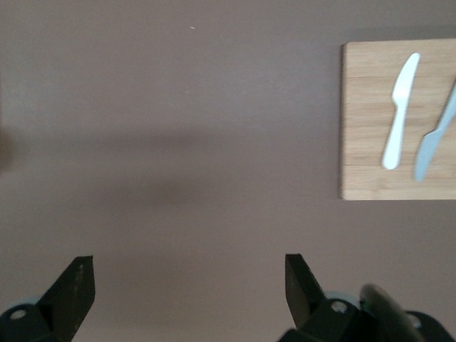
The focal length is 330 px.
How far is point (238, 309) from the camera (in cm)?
53.9
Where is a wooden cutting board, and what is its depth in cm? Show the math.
Location: (372, 64)
Endpoints: (409, 40), (409, 198)
Size in the image = 198 - 40 = 158 px
Real size ≈ 23.6 cm
Depth = focal length · real size / size in the image = 330 · 23.6 / 158 = 49.3 cm
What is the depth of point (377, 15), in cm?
48.1
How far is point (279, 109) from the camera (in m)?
0.503
